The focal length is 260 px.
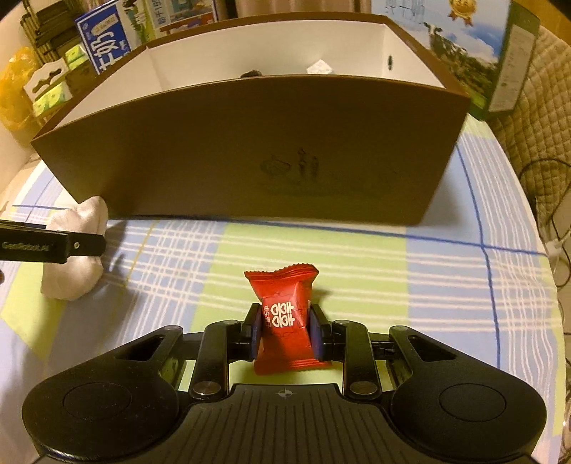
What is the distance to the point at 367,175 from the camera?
160mm

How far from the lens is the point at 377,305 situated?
0.559 ft

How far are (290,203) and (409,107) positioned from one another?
10.9 centimetres

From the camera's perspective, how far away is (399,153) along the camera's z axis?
14.1 centimetres

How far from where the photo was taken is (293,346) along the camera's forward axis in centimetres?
12.5

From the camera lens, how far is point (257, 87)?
0.12 meters

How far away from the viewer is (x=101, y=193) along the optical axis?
203 millimetres

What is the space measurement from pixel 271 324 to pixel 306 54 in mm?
335

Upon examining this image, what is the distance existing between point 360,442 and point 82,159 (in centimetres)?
24.6

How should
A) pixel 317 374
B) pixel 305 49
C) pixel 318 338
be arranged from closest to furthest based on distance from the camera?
pixel 318 338, pixel 317 374, pixel 305 49

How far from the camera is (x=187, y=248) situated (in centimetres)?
21.1

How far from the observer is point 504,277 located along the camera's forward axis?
0.539 ft

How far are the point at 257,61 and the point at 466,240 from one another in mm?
335

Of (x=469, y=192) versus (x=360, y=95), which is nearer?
(x=360, y=95)

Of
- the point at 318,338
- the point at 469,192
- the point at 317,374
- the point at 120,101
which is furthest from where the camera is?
the point at 120,101

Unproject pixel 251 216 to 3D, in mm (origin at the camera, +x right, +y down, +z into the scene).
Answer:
(-28, -25, 217)

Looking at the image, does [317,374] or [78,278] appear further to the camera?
[78,278]

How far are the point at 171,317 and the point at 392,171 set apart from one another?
0.595 feet

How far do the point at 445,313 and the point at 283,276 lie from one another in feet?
0.39

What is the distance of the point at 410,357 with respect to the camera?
0.07 metres

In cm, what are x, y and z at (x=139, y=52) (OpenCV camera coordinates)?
(-20.9, -27.9, 26.4)

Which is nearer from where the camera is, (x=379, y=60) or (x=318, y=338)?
(x=318, y=338)

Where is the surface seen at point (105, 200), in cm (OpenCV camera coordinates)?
(-17.4, -4.5, 21.3)
